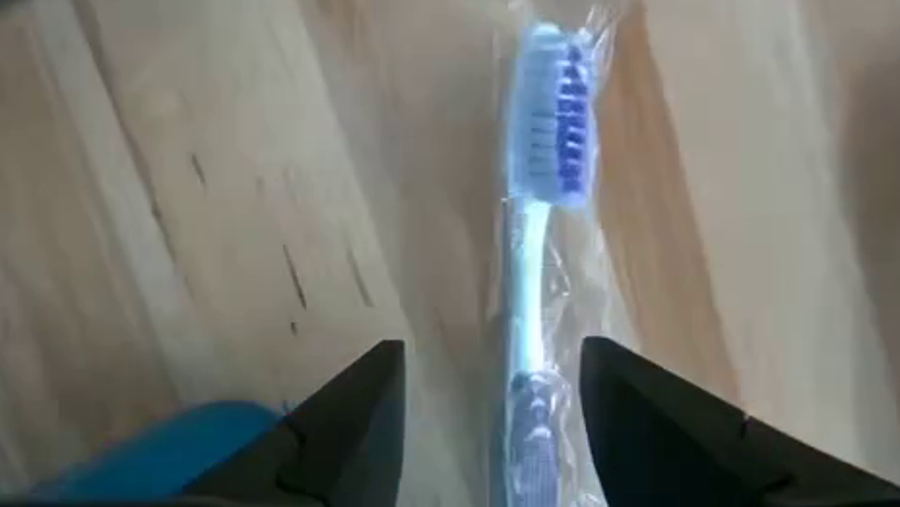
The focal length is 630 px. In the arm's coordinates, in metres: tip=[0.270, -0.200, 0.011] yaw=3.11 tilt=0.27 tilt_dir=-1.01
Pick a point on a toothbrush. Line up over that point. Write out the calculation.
Toothbrush: at (553, 142)
Where the gripper would land: (509, 325)
Offset right in the image ≈ 0.008 m
Offset up in the image ≈ 0.037 m
Image right, in the arm's axes = (cos(yaw), sin(yaw)) = (cos(3.11), sin(3.11)) = (-1.000, 0.032)
Image up, in the arm's axes = (-sin(yaw), cos(yaw)) = (-0.032, -1.000)
Move = offset right × image right + offset up × image up = 0.008 × (-1.000, 0.032) + 0.037 × (-0.032, -1.000) = (-0.009, -0.037) m
Target = tip + move = (0.270, -0.200) + (-0.009, -0.037) = (0.261, -0.237) m
Distance to move = √((-0.009)² + (-0.037)²) = 0.038 m
Already lined up (within 0.02 m)? 0.038 ≥ 0.02, so no
